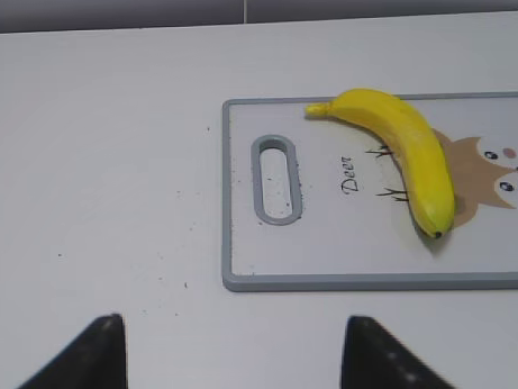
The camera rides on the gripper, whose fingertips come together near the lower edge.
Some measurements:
Question: How far would my fingertips travel in a straight line to get to the cutting board at pixel [311, 271]?
1. 30.6 cm 2. 8.7 cm 3. 16.3 cm 4. 57.4 cm
Answer: 1

